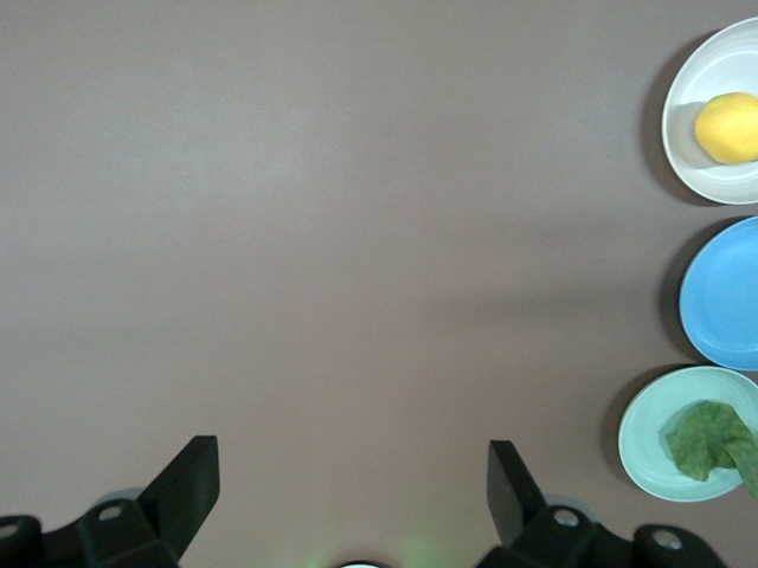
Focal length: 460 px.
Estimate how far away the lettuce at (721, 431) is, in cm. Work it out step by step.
Actual size ≈ 10.1 cm
Opposite edges: (707, 478), (730, 405)
Size in pixels = √((730 - 707)² + (478 - 405)²) = 77 px
Depth = focal length · actual size / size in pixels = 460 · 10.1 / 77 = 60.3 cm
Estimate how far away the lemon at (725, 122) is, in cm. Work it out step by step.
Actual size ≈ 7.3 cm
Opposite edges: (725, 94), (725, 163)
Size in pixels = 163 - 94 = 69 px
Depth = focal length · actual size / size in pixels = 460 · 7.3 / 69 = 48.7 cm
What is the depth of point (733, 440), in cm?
58.1
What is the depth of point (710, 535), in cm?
66.6
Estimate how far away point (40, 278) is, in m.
0.597
